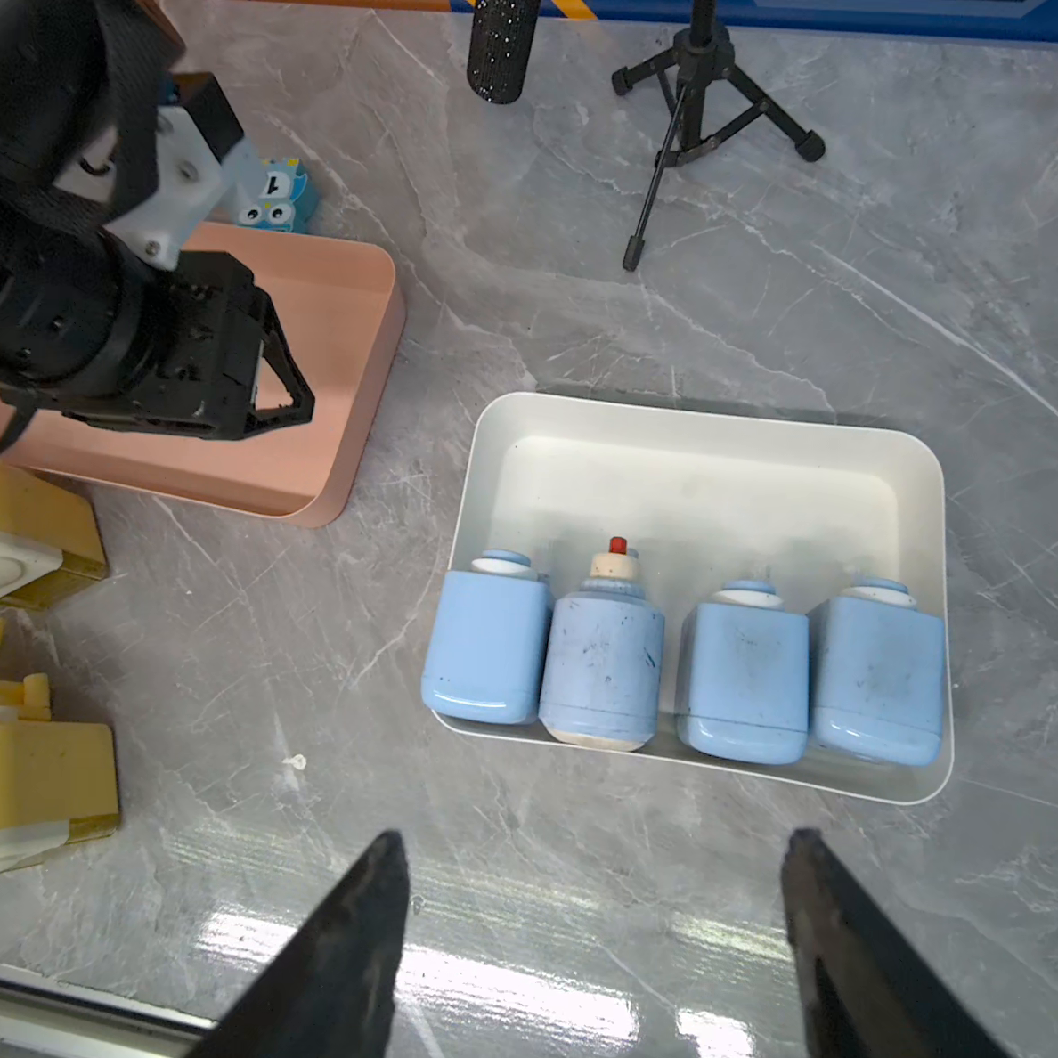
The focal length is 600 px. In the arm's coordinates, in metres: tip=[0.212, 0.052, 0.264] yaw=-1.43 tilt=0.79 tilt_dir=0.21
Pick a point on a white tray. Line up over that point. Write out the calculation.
White tray: pixel (684, 464)
Spot straight below the gripper: (627, 775)
Error right in the image ≈ 0.038 m
Error up in the image ≈ 0.175 m
Image right, in the arm's axes = (cos(yaw), sin(yaw)) = (cos(-1.43), sin(-1.43)) = (0.140, -0.990)
Image up, in the arm's axes = (-sin(yaw), cos(yaw)) = (0.990, 0.140)
Move = error right × image right + error up × image up = 0.038 × (0.140, -0.990) + 0.175 × (0.990, 0.140) = (0.179, -0.013) m
Target = tip + move = (0.212, 0.052) + (0.179, -0.013) = (0.391, 0.039) m
Distance to move = √(0.179² + (-0.013)²) = 0.179 m
Lined up to begin with (within 0.02 m)? 0.179 ≥ 0.02, so no
